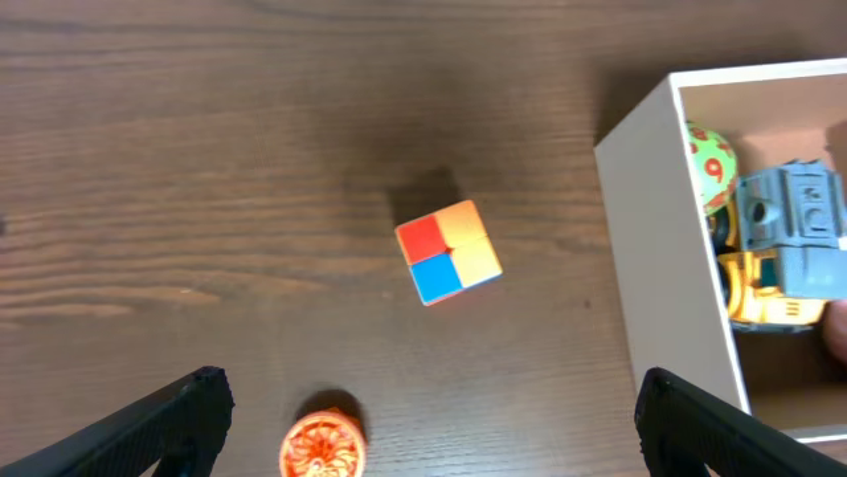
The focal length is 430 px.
State whether the green numbered ball lies to the right or left of the orange round toy as seen in the image.

right

Which direction in the image, down or up, should the orange round toy be moved toward the green numbered ball?

up

To put the green numbered ball where the colour cube at (445, 244) is, should it go right or left in the photo?

left

Using the colour cube at (445, 244) as the anchor, which vertical direction in the image is the green numbered ball? Answer up or down.

up

